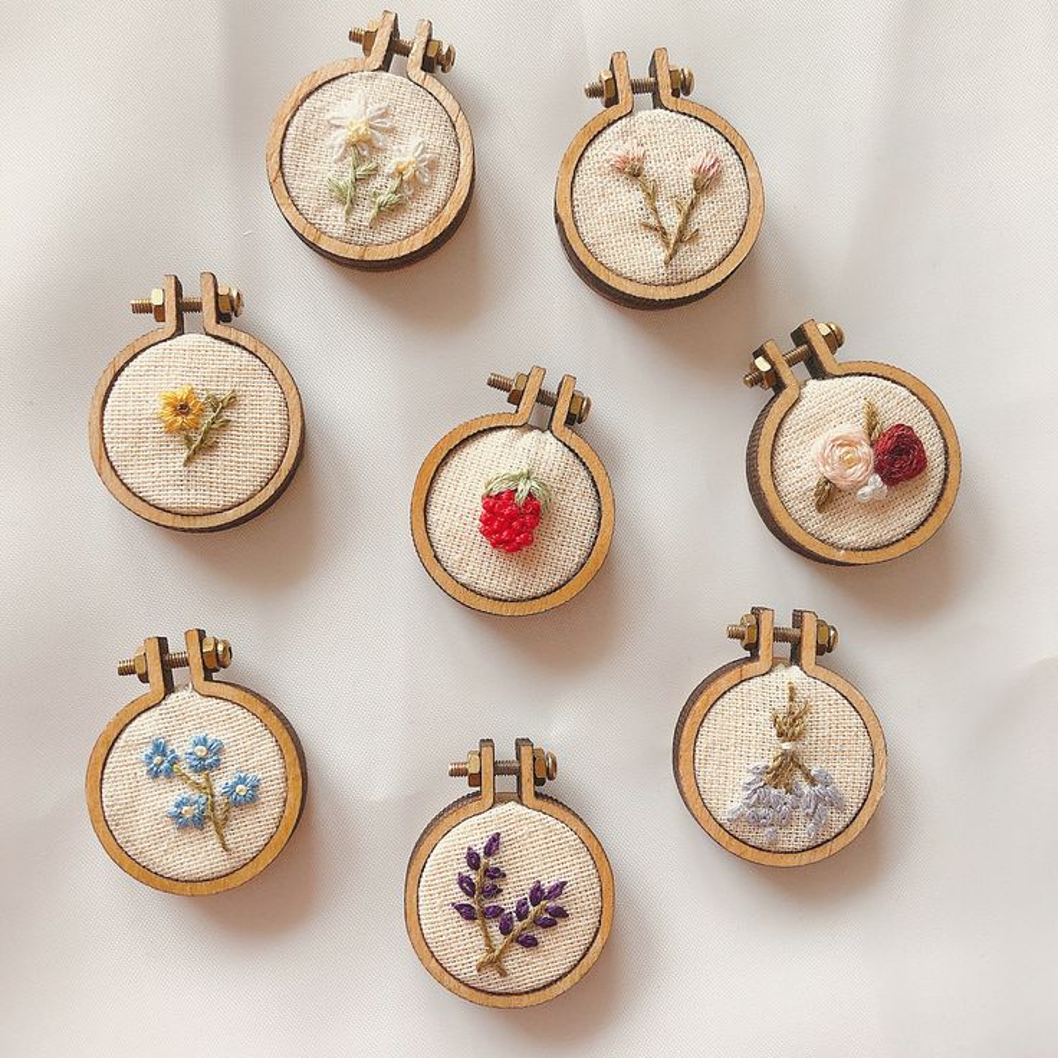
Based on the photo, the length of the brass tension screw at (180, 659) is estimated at 1.6 cm.
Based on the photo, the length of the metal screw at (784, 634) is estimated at 1.6 cm.
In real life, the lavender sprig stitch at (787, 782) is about 2.2 cm long.
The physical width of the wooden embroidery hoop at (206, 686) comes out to 3.0 cm.
